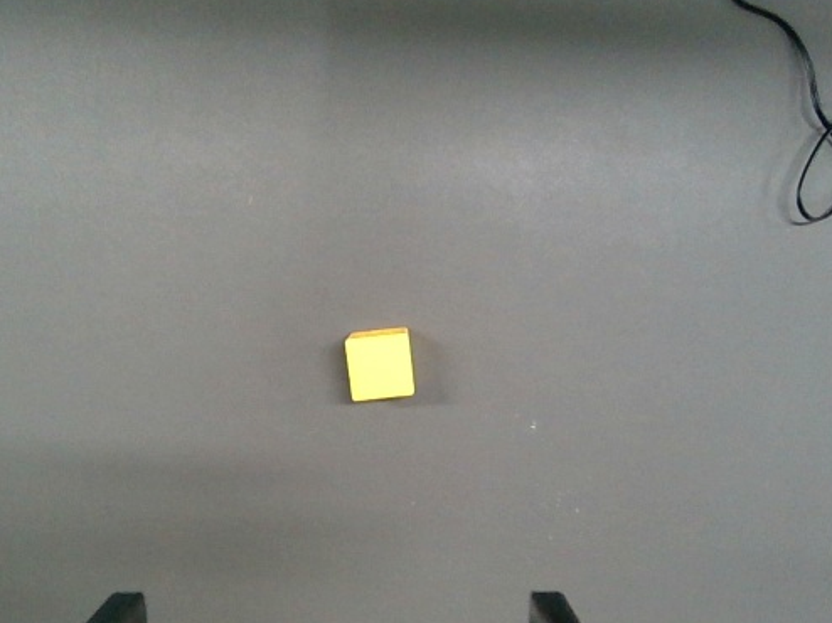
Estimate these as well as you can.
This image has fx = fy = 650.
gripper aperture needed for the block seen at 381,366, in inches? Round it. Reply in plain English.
Measured across, the block seen at 381,366 comes to 2 in.

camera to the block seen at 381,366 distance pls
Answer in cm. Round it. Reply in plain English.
Measured from the camera, the block seen at 381,366 is 52 cm away.

